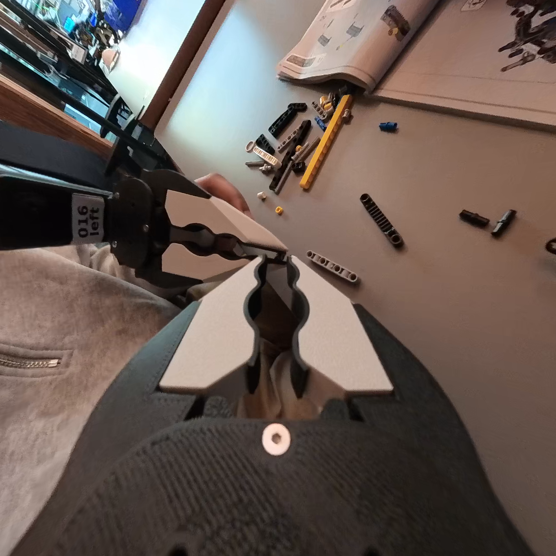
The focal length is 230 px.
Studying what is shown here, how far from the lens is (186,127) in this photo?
0.495m

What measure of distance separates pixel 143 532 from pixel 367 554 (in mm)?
37

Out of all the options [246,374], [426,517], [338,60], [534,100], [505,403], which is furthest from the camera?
[338,60]

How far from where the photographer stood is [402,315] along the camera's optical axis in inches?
6.46

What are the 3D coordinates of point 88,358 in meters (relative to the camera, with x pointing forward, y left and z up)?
(0.196, 0.159, -0.067)

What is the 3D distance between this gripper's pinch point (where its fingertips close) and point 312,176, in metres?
0.134

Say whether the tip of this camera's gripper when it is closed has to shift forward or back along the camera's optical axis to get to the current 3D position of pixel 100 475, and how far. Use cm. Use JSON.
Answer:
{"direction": "back", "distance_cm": 10.5}

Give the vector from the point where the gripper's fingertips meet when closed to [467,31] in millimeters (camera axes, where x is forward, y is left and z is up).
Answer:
(31, -149, 179)

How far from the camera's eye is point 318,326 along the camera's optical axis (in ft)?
0.274

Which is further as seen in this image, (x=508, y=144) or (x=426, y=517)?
(x=508, y=144)

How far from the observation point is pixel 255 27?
42.0cm

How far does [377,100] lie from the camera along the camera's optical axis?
8.78 inches

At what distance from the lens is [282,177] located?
26.9cm

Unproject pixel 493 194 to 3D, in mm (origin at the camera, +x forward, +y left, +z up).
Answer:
(151, -139, 54)

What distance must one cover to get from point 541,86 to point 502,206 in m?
0.081

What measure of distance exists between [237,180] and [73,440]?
1.028ft

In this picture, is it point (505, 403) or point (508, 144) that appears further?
point (508, 144)

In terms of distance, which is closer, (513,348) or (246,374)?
(246,374)

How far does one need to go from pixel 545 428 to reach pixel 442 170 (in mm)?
164

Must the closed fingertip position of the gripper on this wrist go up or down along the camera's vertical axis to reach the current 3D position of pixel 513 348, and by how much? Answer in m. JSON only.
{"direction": "down", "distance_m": 0.053}

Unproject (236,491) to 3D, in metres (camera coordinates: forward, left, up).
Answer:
(0.043, 0.008, -0.039)

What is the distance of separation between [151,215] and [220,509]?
0.619 ft

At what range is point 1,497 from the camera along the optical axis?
12.5cm

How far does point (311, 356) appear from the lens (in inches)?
2.87

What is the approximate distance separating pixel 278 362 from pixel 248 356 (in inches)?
9.22

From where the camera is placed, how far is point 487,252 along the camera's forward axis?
0.476ft

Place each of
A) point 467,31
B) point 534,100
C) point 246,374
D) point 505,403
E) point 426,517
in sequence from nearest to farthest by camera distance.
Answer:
point 426,517, point 246,374, point 505,403, point 534,100, point 467,31
